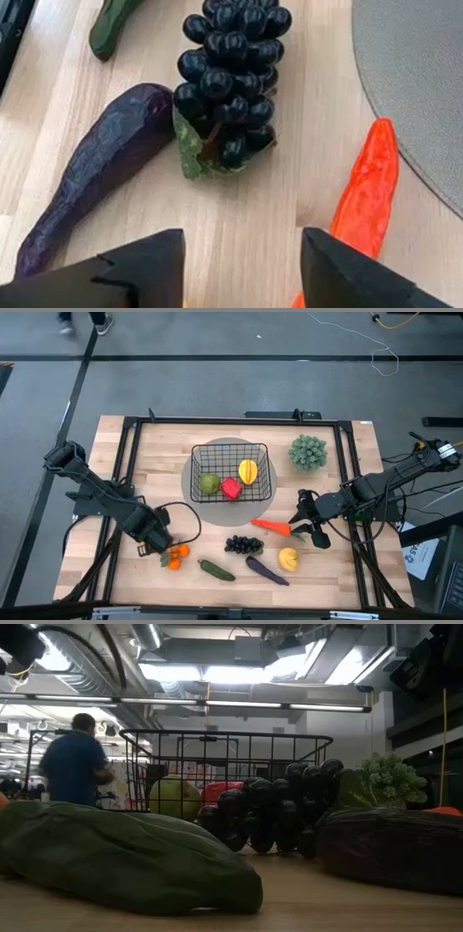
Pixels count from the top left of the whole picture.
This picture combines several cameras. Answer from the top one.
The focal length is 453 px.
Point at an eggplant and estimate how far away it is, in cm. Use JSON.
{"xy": [93, 172], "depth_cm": 27.3}
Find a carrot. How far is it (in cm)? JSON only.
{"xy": [359, 223], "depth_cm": 23.2}
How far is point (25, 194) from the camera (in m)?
0.310
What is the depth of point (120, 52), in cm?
34.6
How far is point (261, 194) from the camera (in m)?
0.274
